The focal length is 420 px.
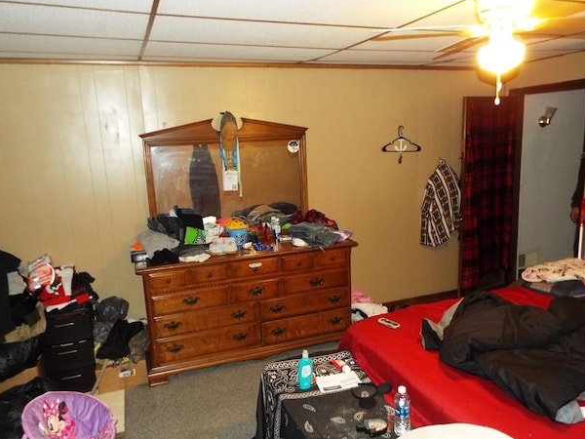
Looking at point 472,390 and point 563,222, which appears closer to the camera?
point 472,390

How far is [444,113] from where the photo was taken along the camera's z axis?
163 inches

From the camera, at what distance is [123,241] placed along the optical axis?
133 inches

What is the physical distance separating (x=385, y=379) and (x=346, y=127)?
238cm

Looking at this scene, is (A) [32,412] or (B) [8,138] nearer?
(A) [32,412]

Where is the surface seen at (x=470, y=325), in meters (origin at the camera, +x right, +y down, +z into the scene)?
(0.85, 0.51, 2.03)

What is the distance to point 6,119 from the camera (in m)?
3.00

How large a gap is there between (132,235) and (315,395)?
6.91 feet

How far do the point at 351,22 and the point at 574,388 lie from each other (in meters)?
1.95

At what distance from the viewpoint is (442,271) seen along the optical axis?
444 cm

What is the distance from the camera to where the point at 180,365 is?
122 inches

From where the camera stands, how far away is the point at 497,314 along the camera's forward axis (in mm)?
2080

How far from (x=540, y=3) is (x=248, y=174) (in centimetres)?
230

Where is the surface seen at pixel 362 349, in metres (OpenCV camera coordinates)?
(0.38, 0.71, 2.33)

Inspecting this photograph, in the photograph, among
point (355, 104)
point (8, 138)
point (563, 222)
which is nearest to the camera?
point (8, 138)

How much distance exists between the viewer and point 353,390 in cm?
200

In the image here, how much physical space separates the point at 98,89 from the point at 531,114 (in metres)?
4.16

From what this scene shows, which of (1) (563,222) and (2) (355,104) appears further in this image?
(1) (563,222)

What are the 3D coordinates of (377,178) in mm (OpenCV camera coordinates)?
(811, -394, 4029)

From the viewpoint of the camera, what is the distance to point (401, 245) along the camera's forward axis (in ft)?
13.9

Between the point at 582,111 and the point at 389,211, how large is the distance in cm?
247

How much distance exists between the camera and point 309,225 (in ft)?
11.2

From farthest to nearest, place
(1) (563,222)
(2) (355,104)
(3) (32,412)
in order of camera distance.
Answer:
(1) (563,222), (2) (355,104), (3) (32,412)
